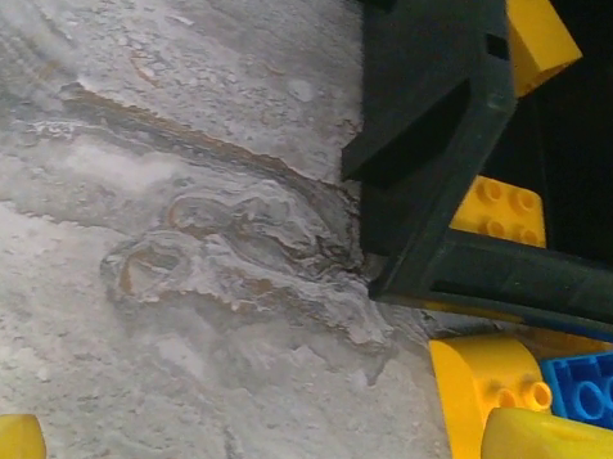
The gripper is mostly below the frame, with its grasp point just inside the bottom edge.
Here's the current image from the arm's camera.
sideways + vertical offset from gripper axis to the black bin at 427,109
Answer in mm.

right: 48 mm, up: 46 mm

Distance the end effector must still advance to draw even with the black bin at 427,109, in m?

0.08 m

